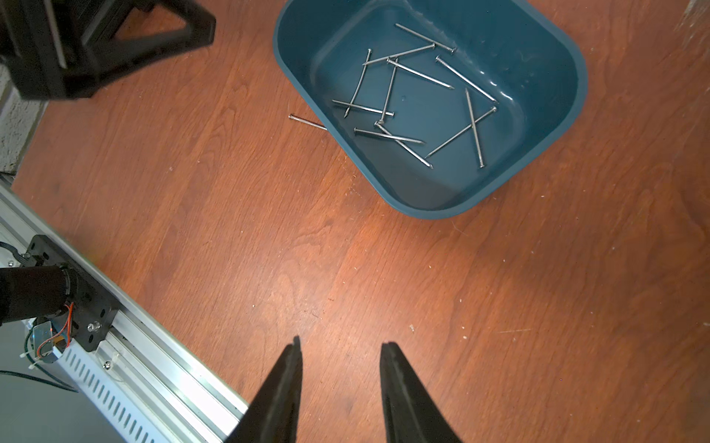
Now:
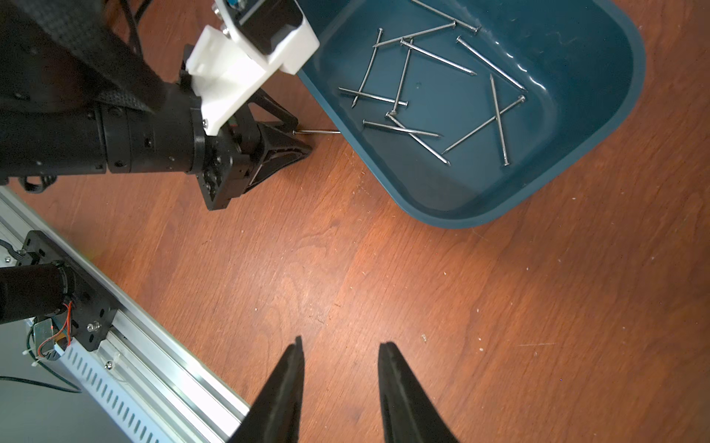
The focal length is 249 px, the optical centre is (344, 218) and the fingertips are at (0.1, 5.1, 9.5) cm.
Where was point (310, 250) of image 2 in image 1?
[305, 248]
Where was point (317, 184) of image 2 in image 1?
[312, 187]
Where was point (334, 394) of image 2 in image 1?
[327, 385]
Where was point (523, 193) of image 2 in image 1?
[494, 184]
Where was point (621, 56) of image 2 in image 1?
[569, 71]
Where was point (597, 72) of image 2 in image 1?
[551, 85]
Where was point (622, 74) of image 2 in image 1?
[570, 87]
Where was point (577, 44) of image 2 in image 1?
[535, 62]
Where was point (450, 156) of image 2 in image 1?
[432, 160]
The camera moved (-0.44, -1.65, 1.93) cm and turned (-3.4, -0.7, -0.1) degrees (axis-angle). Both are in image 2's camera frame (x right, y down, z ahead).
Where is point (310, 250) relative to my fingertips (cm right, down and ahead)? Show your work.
In image 1: (305, 248)
Lens distortion: small
Corrected for the turn = (305, 248) rotated by (3.4, 0.7, 0.1) degrees = (308, 233)
Parallax in y = 233 − 250 = -17 px
Pixels from centre = 233 − 218 = 15 px
Depth = (focal length × move down − pixels from centre × move ahead) / parallax = (249 × (-1.65) − 15 × 1.93) / (-17) = (-410.85 − 28.95) / (-17) = -439.8 / (-17) = 25.9 cm
Right of the camera = (x − centre x) × depth / focal length = (310 − 344) × 25.9 / 249 = -3.5 cm
Down from the camera = (y − centre y) × depth / focal length = (250 − 218) × 25.9 / 249 = 3.3 cm
From the fingertips = (right, down, depth) − fingertips = (-3.5, 3.3, 25.9) − (0.1, 5.1, 9.5) = (-3.6, -1.8, 16.4) cm
Is that point where the fingertips would close? no
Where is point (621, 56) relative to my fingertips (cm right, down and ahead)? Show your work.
In image 1: (569, 71)
Lens distortion: small
Corrected for the turn = (569, 71) rotated by (3.4, 0.7, 0.1) degrees = (584, 49)
Parallax in x = 584 − 621 = -37 px
Pixels from centre = 584 − 344 = 240 px
Depth = (focal length × move right − pixels from centre × move ahead) / parallax = (249 × (-0.44) − 240 × 1.93) / (-37) = (-109.56 − 463.2) / (-37) = -572.76 / (-37) = 15.5 cm
Right of the camera ≈ 17.4 cm
Down from the camera ≈ -9.4 cm
From the fingertips = (right, down, depth) − fingertips = (17.4, -9.4, 15.5) − (0.1, 5.1, 9.5) = (17.3, -14.5, 6.0) cm
Is that point where the fingertips would close? no
